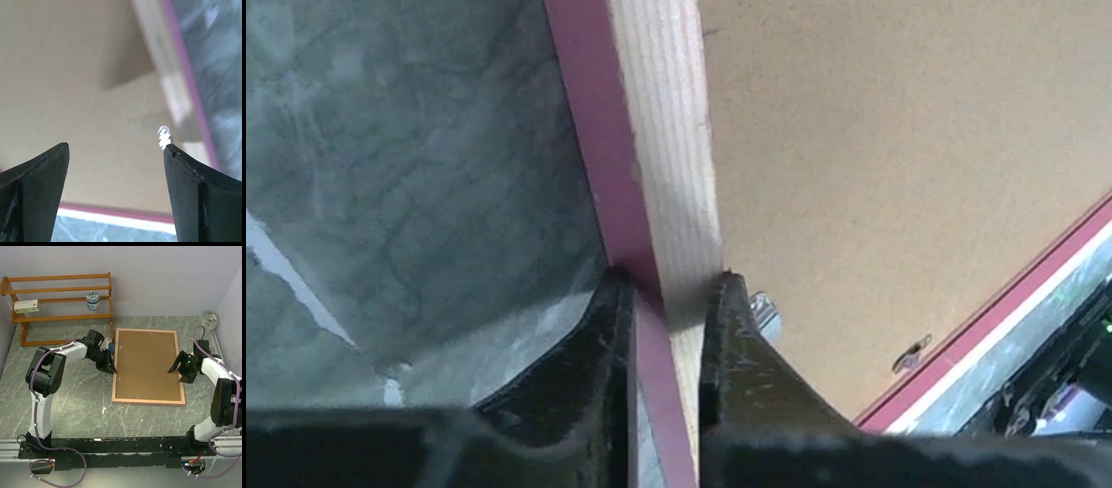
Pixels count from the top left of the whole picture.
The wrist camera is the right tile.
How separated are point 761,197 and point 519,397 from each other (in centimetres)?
9.5

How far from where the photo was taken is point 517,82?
4.54 inches

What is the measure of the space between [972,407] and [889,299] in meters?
0.225

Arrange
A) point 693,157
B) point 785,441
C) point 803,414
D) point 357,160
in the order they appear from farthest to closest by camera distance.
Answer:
1. point 693,157
2. point 357,160
3. point 803,414
4. point 785,441

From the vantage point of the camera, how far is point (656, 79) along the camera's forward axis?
112mm

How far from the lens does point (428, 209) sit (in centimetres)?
11.8

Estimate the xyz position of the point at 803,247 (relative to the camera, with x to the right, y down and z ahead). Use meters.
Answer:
(0.033, 0.001, 0.191)

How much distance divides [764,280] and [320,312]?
4.14 inches

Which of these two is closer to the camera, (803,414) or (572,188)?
(803,414)

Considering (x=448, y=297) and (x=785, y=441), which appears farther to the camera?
(x=448, y=297)

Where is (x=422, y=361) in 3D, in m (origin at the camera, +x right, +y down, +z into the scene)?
(-0.046, 0.021, 0.136)

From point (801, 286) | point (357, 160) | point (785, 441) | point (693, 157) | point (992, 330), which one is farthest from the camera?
point (992, 330)

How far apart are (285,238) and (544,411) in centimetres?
5.3

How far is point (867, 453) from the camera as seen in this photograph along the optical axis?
33mm

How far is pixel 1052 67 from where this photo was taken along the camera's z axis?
9.34 inches

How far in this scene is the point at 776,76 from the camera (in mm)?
149

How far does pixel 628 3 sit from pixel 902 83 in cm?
10.3

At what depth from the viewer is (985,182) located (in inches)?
9.81

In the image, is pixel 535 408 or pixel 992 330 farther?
pixel 992 330

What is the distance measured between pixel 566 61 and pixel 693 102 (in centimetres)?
2.2

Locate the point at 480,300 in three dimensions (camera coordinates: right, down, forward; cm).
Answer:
(-3.6, 1.0, 13.6)

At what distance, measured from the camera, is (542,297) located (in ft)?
0.480

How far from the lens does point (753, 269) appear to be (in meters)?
0.181
